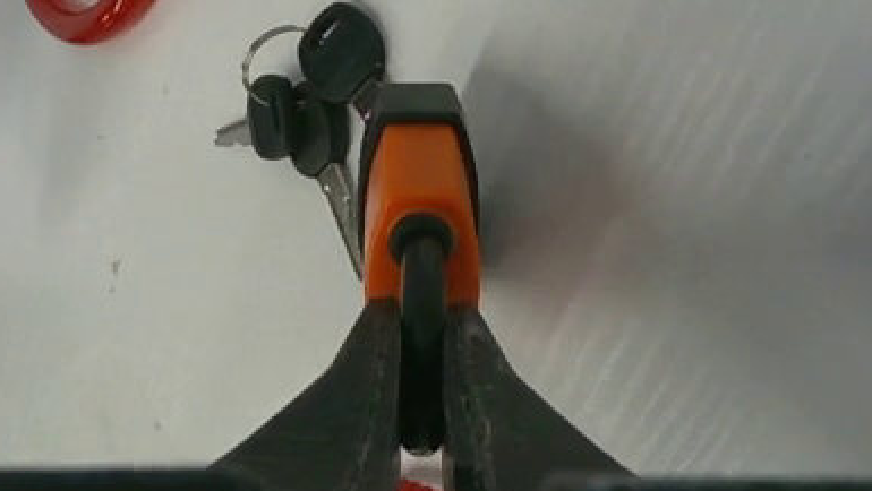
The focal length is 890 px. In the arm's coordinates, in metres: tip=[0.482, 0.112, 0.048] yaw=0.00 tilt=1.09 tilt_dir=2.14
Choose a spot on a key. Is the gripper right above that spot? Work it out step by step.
Key: pixel (340, 50)
Going straight down, the gripper lands at: (572, 298)
Error right in the image ≈ -0.063 m
Error up in the image ≈ 0.055 m
Image right, in the arm's axes = (cos(yaw), sin(yaw)) = (cos(0.00), sin(0.00)) = (1.000, 0.000)
Image up, in the arm's axes = (-sin(yaw), cos(yaw)) = (0.000, 1.000)
Move = error right × image right + error up × image up = -0.063 × (1.000, 0.000) + 0.055 × (0.000, 1.000) = (-0.063, 0.055) m
New position = tip + move = (0.482, 0.112) + (-0.063, 0.055) = (0.419, 0.167) m
Length of the move = √((-0.063)² + 0.055²) = 0.084 m
Lined up (within 0.02 m)? 0.084 ≥ 0.02, so no
